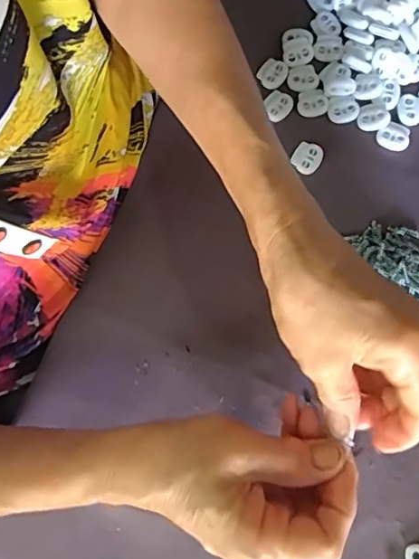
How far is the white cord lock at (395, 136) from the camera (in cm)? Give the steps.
Endpoints: (375, 136), (409, 136)
Actual size ≈ 2.4 cm
Size in pixels = 409 − 375 = 34 px
Focal length ≈ 510 px
Depth = focal length × actual size / size in pixels = 510 × 2.4 / 34 = 36.0 cm
